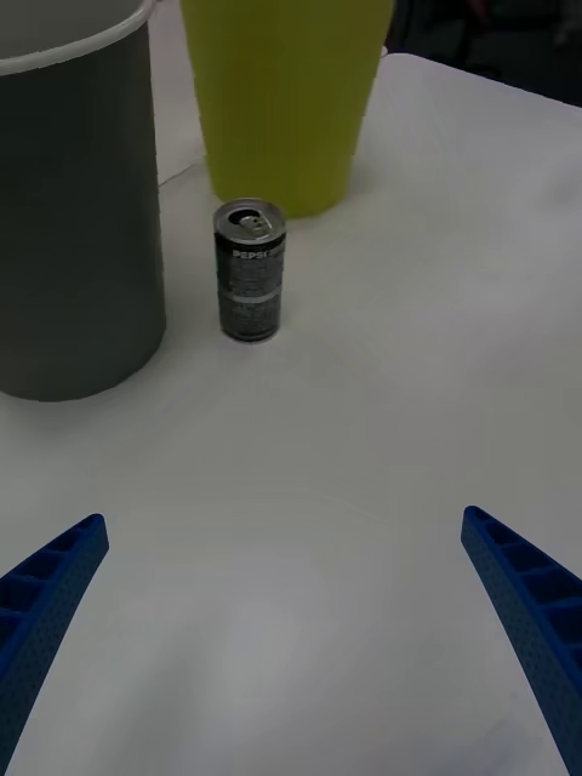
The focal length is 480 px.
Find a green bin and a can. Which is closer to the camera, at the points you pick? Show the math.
Green bin: at (284, 96), depth: about 40.3 cm
Can: at (249, 269), depth: about 34.0 cm
Compare the depths: 34.0 < 40.3
Closer to the camera: can
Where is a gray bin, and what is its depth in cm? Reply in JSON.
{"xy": [74, 220], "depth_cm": 25.0}
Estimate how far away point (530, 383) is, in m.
0.40
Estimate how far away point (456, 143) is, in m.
0.63
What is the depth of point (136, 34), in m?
0.22
